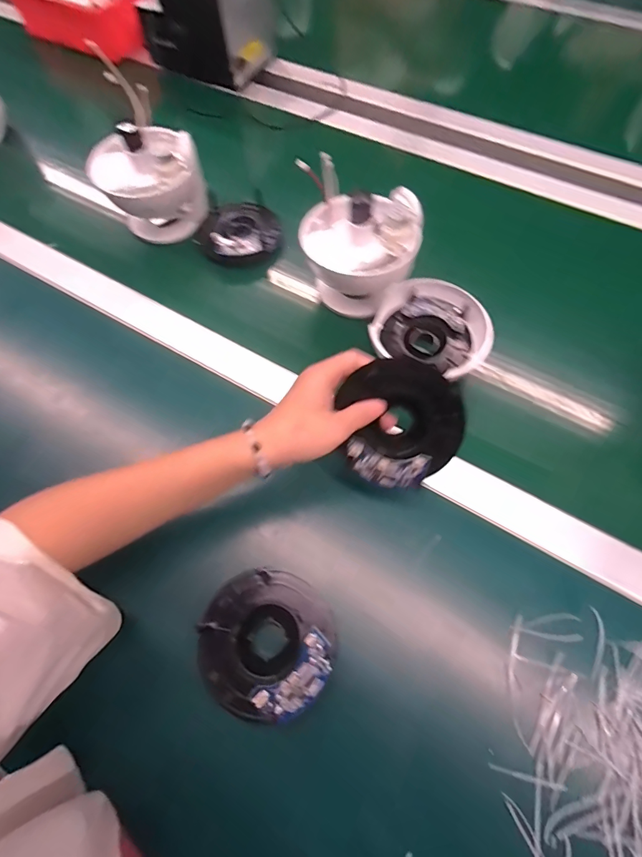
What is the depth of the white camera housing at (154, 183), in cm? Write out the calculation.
Endpoints: (85, 173), (202, 173)
Physical span ≈ 14.4 cm
Span in pixels = 202 - 85 = 117 px
Focal length ≈ 400 px
Depth = focal length × physical span / span in pixels = 400 × 14.4 / 117 = 49.2 cm
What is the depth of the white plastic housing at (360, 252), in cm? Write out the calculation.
Endpoints: (360, 197), (360, 318)
Physical span ≈ 13.2 cm
Span in pixels = 318 - 197 = 121 px
Depth = focal length × physical span / span in pixels = 400 × 13.2 / 121 = 43.6 cm
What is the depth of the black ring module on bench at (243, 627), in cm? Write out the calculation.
Endpoints: (267, 568), (267, 724)
Physical span ≈ 12.4 cm
Span in pixels = 724 - 568 = 156 px
Depth = focal length × physical span / span in pixels = 400 × 12.4 / 156 = 31.8 cm
